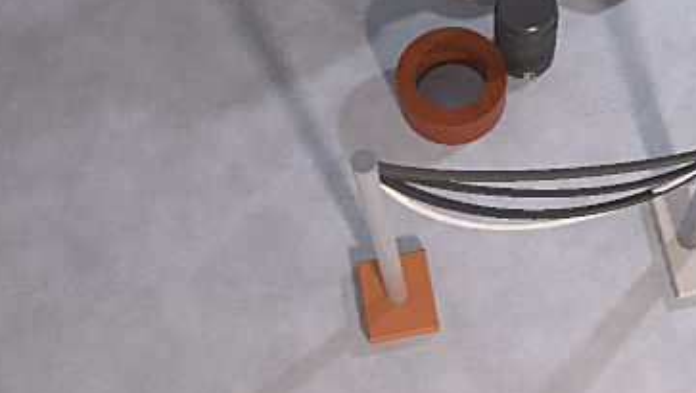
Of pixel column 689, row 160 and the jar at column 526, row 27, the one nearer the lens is pixel column 689, row 160.
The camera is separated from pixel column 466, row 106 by one hundred seventeen centimetres.
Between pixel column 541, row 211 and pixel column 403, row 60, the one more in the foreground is pixel column 541, row 211.
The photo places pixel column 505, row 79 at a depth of one hundred eighteen centimetres.
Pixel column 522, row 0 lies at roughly one hundred fourteen centimetres from the camera.
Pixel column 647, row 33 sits one hundred twenty-three centimetres from the camera.
